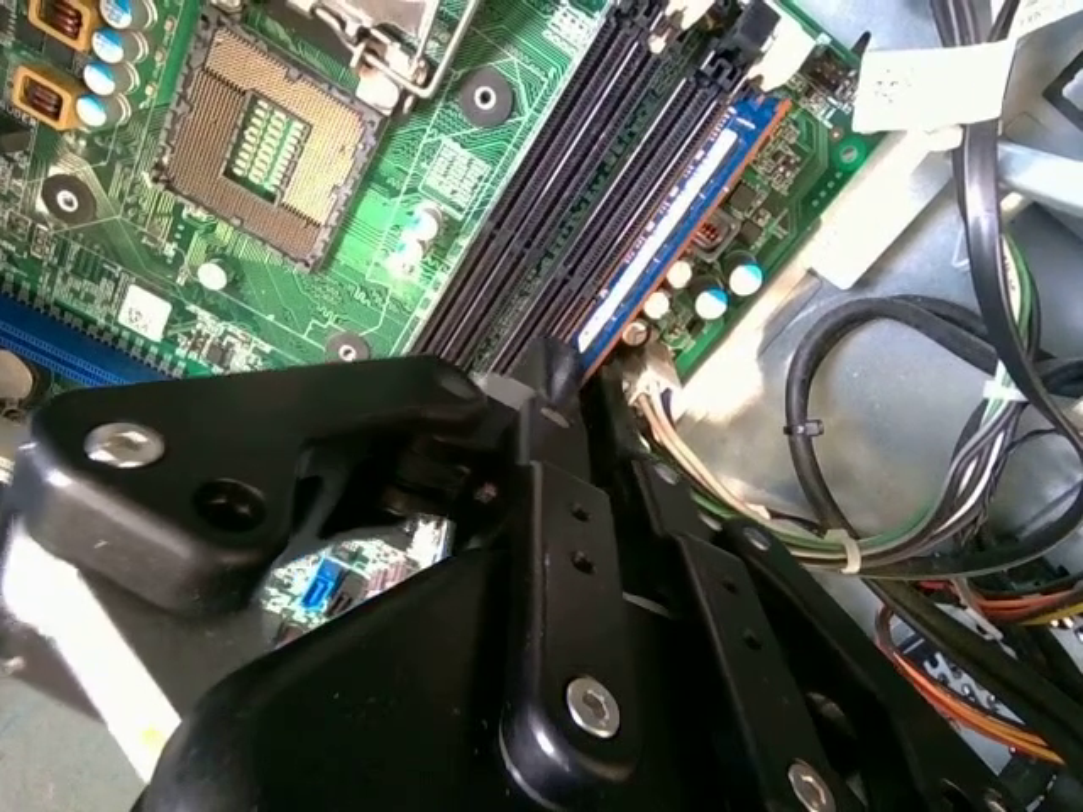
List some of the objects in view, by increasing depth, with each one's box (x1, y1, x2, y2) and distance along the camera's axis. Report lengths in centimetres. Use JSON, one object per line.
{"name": "blue RAM module", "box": [577, 96, 789, 372], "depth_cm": 12.7}
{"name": "green motherboard", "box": [0, 0, 601, 376], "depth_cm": 16.2}
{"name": "orange wire bundle", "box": [921, 582, 1083, 626], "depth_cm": 16.3}
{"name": "blue RAM module", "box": [0, 296, 169, 386], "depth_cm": 17.6}
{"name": "black cable bundle", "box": [785, 296, 1083, 580], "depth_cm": 17.6}
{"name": "orange wire bundle", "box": [877, 609, 1063, 765], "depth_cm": 18.5}

